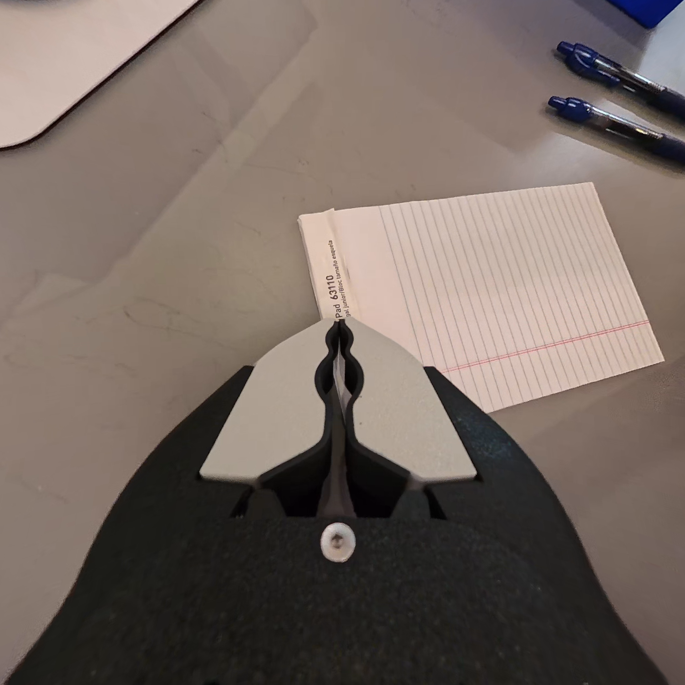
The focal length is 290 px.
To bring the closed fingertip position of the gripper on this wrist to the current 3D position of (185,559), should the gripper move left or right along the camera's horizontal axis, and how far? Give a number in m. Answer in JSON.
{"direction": "left", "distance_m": 0.024}

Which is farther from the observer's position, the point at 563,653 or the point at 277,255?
the point at 277,255

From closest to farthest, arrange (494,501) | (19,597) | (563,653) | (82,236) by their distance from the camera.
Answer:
1. (563,653)
2. (494,501)
3. (19,597)
4. (82,236)

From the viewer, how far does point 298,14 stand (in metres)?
0.188

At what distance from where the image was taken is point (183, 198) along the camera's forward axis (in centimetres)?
15.2

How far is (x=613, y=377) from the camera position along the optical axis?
0.575ft

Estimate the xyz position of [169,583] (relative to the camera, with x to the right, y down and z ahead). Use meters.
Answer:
(-0.027, 0.037, 0.044)

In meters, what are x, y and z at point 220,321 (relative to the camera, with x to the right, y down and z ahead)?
(-0.060, -0.010, 0.143)

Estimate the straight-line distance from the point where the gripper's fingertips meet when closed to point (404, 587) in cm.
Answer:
11.0

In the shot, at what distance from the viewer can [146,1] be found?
0.543ft

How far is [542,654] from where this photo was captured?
38mm

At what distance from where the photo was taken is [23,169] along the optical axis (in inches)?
5.52

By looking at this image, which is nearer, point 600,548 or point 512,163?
point 600,548

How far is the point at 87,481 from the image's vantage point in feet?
0.396

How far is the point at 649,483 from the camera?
0.165 m

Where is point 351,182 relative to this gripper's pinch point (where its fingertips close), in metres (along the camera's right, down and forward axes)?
(0.007, -0.085, 0.028)

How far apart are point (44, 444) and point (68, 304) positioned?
2.43 inches

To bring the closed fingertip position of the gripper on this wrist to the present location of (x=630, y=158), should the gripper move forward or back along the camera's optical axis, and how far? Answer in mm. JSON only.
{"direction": "forward", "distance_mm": 72}

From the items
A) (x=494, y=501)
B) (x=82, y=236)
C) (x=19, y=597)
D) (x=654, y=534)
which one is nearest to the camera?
(x=494, y=501)

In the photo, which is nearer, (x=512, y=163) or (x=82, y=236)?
(x=82, y=236)

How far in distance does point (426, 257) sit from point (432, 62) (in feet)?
0.489

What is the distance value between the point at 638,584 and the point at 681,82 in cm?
38.4

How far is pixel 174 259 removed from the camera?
0.145m

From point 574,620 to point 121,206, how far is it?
209 millimetres

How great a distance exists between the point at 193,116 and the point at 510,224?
0.199 meters

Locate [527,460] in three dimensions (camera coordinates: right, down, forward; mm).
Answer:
(43, 27, 66)

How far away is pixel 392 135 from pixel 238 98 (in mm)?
94
